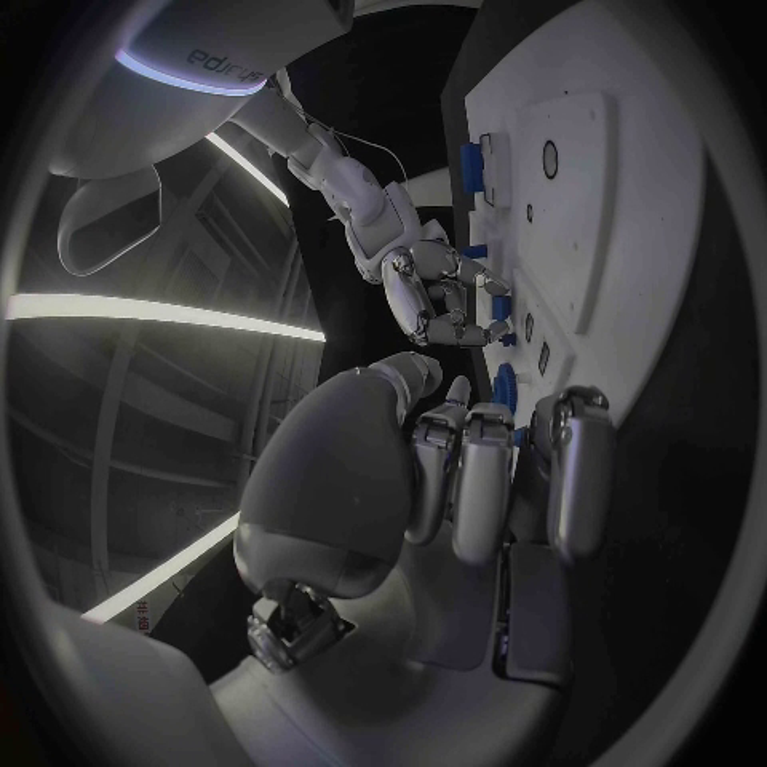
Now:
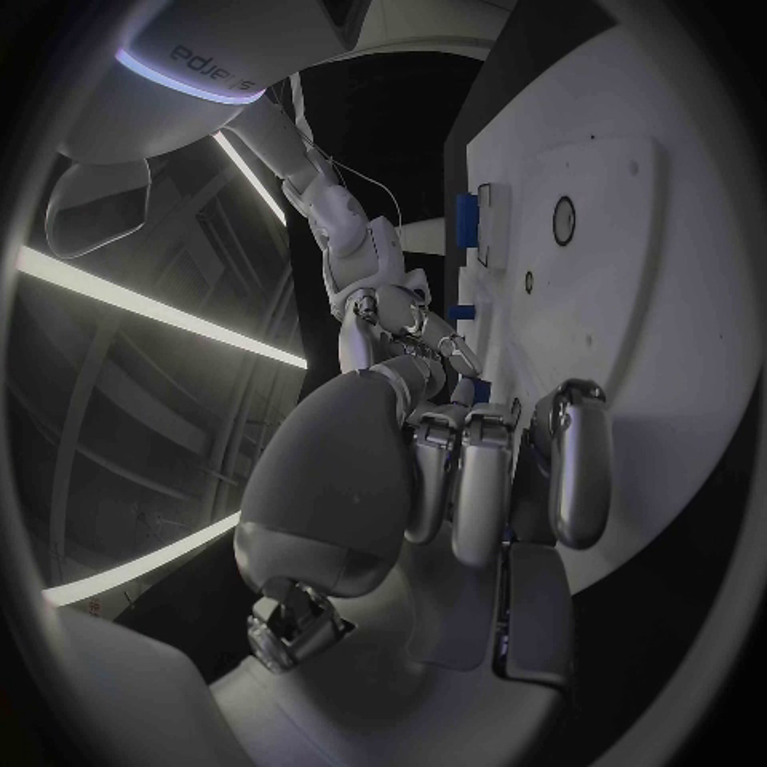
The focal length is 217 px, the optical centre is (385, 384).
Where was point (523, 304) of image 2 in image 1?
[526, 232]
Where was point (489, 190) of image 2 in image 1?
[490, 140]
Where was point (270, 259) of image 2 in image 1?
[275, 240]
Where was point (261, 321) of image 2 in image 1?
[274, 303]
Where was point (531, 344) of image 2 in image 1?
[536, 264]
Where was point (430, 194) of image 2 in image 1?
[431, 147]
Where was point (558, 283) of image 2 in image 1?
[551, 209]
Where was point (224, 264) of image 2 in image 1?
[230, 255]
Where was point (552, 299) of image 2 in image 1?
[547, 223]
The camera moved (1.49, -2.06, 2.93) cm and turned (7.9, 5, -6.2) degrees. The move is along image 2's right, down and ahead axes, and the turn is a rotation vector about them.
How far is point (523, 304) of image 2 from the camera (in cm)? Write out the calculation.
Same point in image 1: (526, 232)
Lens distortion: too large to triangulate
Estimated depth ≈ 12.8 cm
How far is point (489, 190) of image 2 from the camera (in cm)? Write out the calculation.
Same point in image 1: (490, 140)
Lens distortion: too large to triangulate
Estimated depth ≈ 13.5 cm
